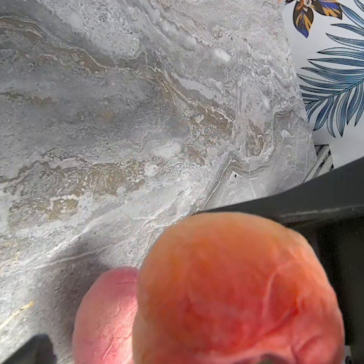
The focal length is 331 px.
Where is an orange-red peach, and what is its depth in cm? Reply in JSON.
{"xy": [235, 336], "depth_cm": 8.6}
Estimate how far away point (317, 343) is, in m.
0.093
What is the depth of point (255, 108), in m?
0.474
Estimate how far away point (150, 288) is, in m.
0.096
